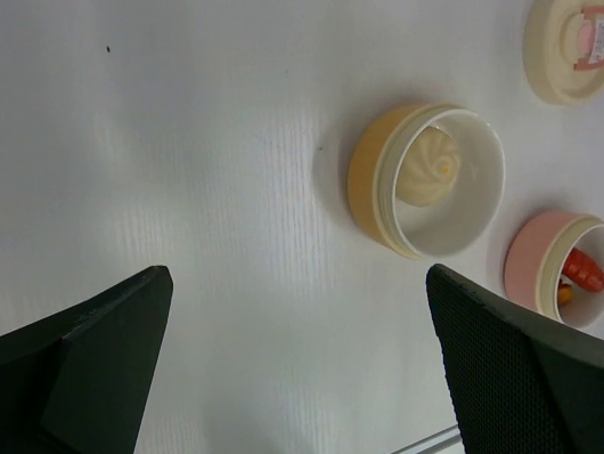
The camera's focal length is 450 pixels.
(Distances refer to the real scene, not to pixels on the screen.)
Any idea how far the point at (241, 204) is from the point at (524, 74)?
Around 29.0 cm, point to point.
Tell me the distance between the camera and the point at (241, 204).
Around 30.4 cm.
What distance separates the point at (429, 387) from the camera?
That's 44.1 cm.
